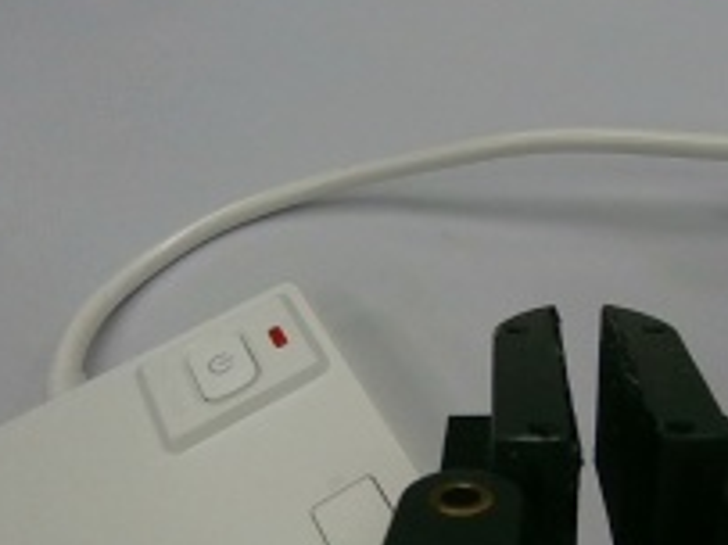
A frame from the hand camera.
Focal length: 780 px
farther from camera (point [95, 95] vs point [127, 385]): Point [95, 95]
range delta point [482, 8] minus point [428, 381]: 11.7 cm
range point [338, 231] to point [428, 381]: 6.6 cm
